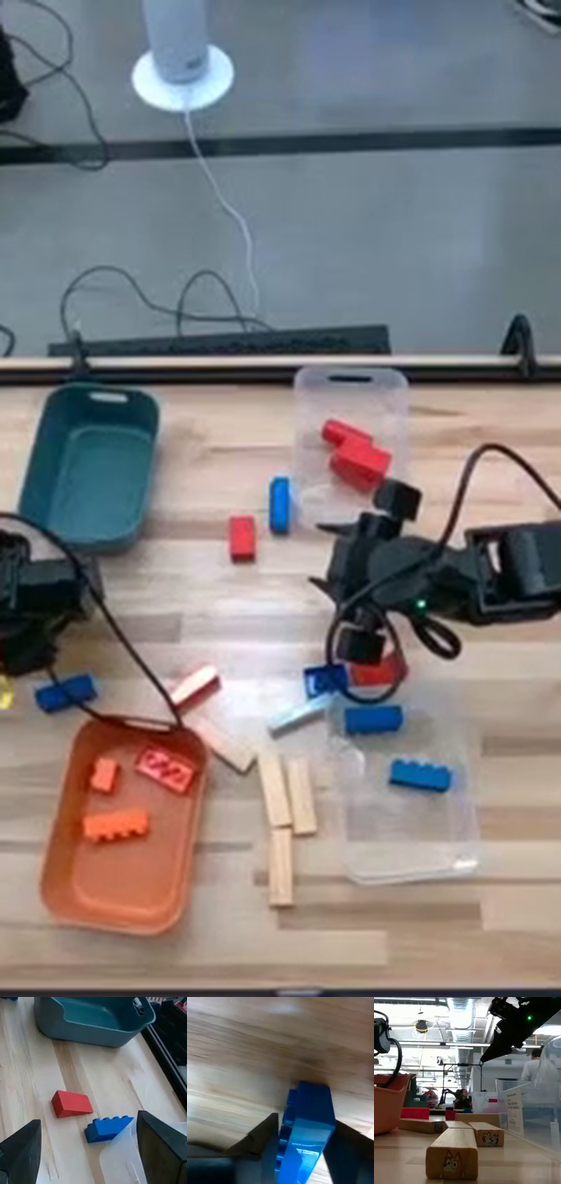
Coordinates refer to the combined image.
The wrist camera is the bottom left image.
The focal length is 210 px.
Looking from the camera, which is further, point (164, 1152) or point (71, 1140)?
point (71, 1140)

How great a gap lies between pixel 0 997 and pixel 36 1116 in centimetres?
22.5

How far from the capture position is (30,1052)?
0.321m

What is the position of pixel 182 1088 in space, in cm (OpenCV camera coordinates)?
(16.2, -0.4, 42.3)

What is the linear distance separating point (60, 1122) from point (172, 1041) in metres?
2.001

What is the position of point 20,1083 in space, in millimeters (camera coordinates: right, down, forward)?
(-103, -11, 284)

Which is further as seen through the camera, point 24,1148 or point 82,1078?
point 82,1078

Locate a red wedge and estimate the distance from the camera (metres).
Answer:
(70, 1102), 0.281 metres

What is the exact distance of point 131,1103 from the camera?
1.183 ft

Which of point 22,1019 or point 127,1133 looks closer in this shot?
point 127,1133

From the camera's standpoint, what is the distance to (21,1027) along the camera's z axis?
0.343 metres

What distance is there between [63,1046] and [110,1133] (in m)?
0.175

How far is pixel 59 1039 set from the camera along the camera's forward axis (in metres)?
0.366

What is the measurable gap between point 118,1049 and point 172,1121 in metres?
0.165

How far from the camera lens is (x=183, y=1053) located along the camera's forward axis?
81.60 inches

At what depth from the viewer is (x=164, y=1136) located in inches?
3.52

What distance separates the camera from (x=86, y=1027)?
0.340m

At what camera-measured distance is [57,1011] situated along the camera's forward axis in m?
0.304
